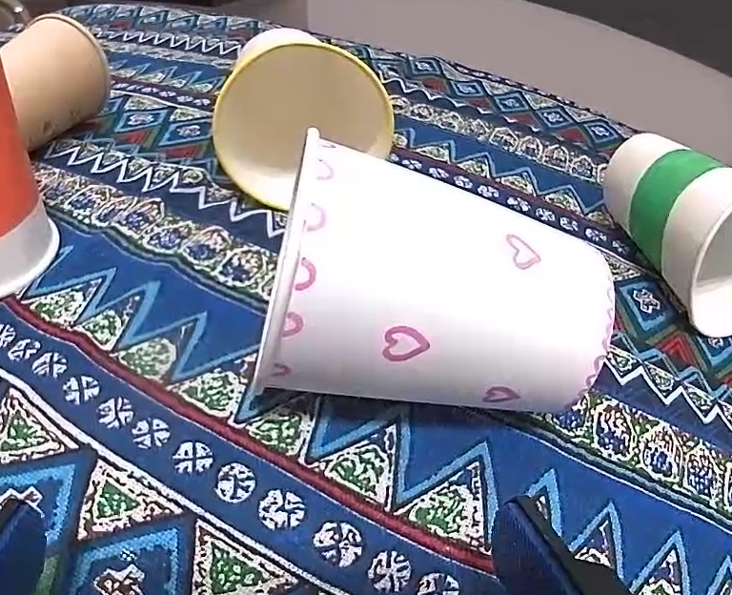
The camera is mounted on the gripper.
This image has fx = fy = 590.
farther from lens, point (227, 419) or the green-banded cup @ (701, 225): the green-banded cup @ (701, 225)
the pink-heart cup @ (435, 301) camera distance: 13.7 cm
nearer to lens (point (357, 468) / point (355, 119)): point (357, 468)
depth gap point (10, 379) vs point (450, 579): 2.1 cm
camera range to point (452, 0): 102.2 cm
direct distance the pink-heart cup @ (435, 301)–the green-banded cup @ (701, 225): 14.7 cm
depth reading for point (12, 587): 8.1 cm
